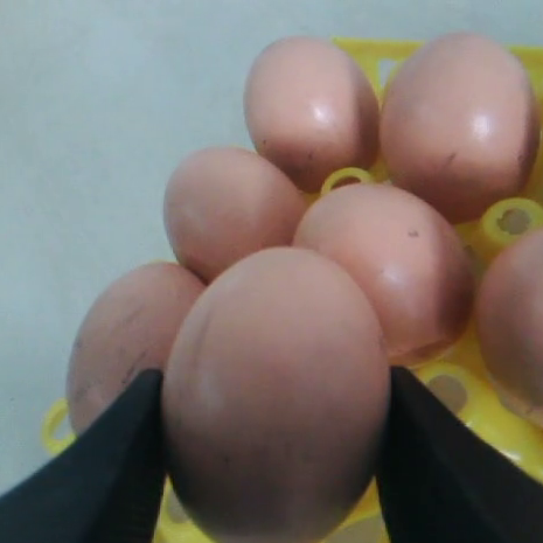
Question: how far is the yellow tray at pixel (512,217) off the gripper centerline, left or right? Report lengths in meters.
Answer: right 0.061

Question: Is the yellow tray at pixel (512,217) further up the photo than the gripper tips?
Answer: yes

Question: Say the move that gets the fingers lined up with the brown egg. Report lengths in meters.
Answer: right 0.000, up 0.018

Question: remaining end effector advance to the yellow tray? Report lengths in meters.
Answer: 0.039

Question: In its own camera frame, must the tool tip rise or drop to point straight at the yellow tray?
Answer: up

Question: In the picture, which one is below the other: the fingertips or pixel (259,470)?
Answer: pixel (259,470)

